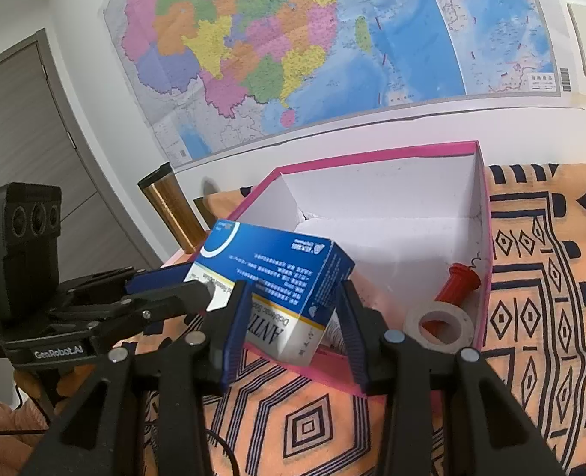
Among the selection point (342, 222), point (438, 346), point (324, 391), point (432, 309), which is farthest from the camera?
point (342, 222)

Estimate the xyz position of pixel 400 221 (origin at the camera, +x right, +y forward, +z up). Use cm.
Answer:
(14.6, 34.0, 2.1)

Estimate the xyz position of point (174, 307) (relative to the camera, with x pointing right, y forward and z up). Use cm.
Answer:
(-6.7, 13.5, -4.0)

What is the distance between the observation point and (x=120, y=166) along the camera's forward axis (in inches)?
41.54

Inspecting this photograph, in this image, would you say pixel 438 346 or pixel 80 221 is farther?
pixel 80 221

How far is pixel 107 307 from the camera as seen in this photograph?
4.39 inches

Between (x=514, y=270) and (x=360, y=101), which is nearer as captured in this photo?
(x=514, y=270)

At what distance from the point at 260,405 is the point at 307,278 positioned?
18.9cm

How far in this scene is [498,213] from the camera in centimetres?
25.2

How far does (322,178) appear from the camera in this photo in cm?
36.8

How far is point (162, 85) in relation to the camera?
0.510 metres

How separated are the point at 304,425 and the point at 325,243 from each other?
181 mm

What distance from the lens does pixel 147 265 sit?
1393 mm

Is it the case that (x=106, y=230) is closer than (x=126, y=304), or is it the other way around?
(x=126, y=304)

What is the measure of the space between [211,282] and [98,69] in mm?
1065

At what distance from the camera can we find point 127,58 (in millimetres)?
509

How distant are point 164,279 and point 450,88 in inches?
13.99

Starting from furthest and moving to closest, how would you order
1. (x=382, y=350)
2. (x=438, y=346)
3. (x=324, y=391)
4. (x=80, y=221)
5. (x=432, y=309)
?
(x=80, y=221) → (x=324, y=391) → (x=432, y=309) → (x=438, y=346) → (x=382, y=350)

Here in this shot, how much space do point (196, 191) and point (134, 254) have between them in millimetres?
889

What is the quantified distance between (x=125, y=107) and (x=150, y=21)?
387 mm

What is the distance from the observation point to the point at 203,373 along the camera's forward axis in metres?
0.069

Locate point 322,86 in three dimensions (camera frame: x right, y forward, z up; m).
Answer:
(0.042, 0.330, 0.214)

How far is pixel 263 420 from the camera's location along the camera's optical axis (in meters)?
0.209
